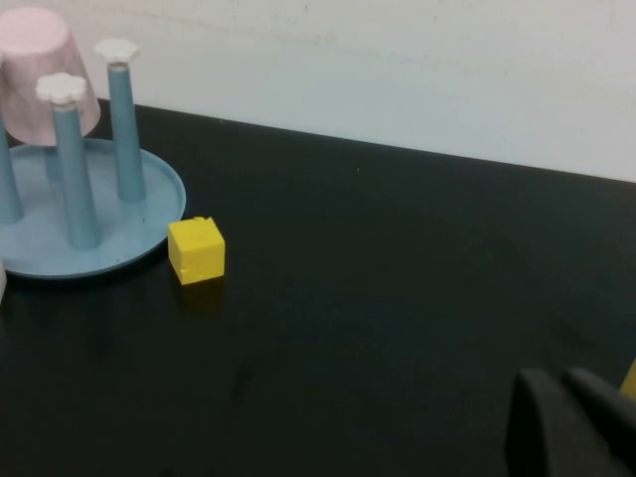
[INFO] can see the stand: yes
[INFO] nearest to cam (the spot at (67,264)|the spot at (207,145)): the spot at (67,264)
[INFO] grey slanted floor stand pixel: not in the image
